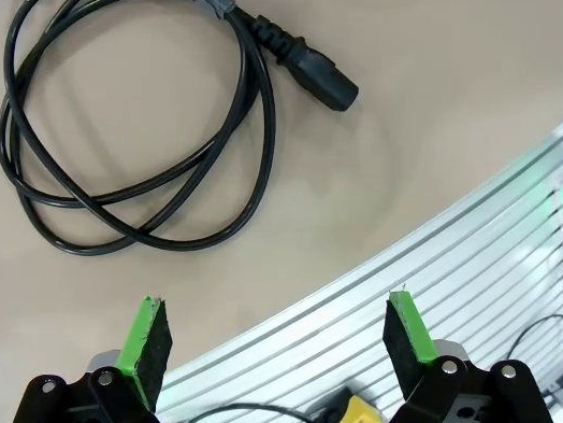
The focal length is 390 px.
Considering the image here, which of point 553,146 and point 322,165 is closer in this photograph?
point 322,165

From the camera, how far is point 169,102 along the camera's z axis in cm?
19.5

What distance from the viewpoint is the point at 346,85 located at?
0.186m

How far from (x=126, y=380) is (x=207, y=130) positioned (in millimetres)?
141

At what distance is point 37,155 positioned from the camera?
17.1 cm

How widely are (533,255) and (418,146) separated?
369mm

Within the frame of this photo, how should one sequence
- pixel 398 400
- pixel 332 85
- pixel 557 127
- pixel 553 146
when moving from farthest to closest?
pixel 398 400 > pixel 553 146 > pixel 557 127 > pixel 332 85

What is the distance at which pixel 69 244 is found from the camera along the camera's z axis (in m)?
0.202

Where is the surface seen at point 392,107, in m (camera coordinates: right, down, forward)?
(0.065, -0.061, 0.216)

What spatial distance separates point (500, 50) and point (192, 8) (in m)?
0.197

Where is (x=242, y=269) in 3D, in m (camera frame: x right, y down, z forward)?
(-0.023, 0.034, 0.228)

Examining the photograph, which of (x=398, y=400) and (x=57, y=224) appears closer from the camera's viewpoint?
(x=57, y=224)

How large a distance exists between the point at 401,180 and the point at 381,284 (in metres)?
0.224

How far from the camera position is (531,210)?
17.24 inches

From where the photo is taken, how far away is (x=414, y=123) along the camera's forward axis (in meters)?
0.221

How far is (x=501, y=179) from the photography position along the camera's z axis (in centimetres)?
41.7

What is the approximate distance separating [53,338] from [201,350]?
102 millimetres

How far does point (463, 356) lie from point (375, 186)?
0.140 m

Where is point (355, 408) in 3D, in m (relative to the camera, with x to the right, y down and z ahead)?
(0.089, 0.236, 0.421)

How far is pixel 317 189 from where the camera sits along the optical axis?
223 millimetres

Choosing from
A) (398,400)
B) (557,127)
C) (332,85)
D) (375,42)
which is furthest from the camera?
(398,400)

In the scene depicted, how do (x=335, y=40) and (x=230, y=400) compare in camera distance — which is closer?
(x=335, y=40)

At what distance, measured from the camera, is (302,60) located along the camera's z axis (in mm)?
178
